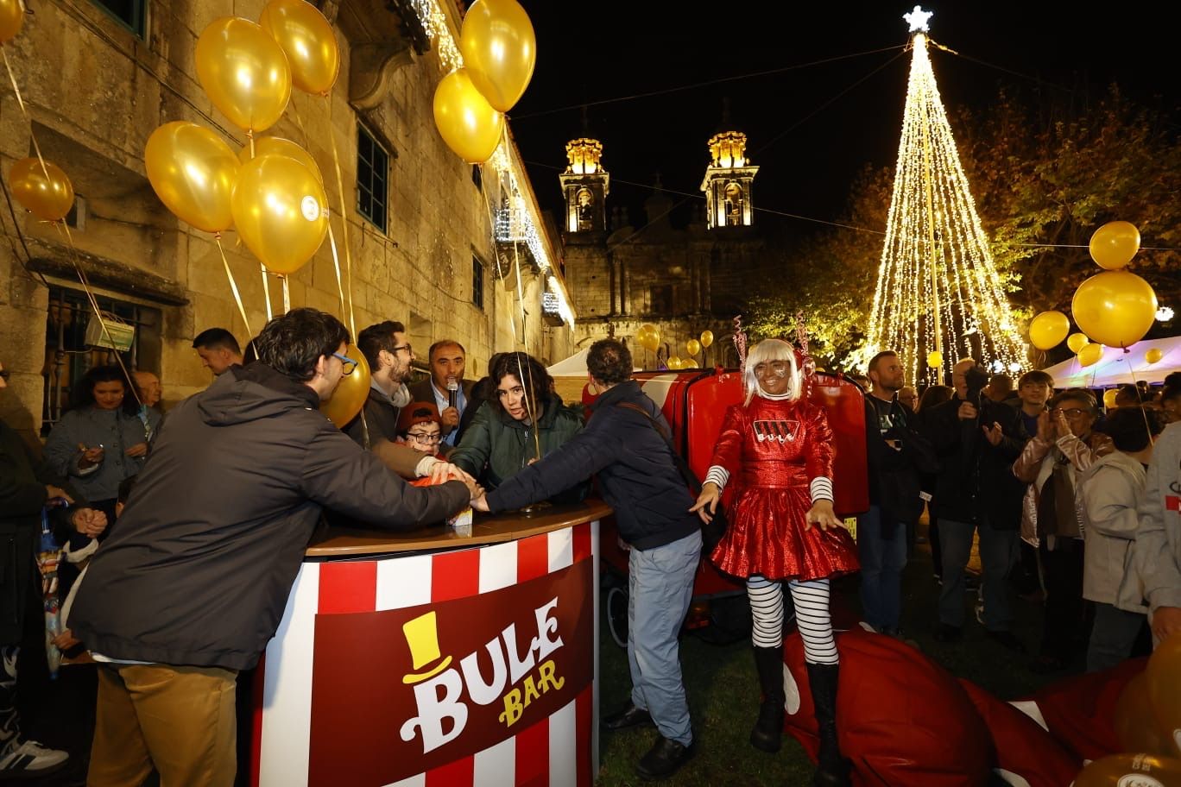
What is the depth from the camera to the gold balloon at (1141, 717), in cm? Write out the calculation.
Opposite edges: (1140, 672), (1180, 757)
True size across the line of sight ≈ 32.7 cm
Size in the image = √((1180 − 1140)² + (757 − 672)²) = 94 px
Focal length ≈ 550 px
Depth = focal length × true size ÷ size in the image = 550 × 32.7 ÷ 94 = 191.3 cm
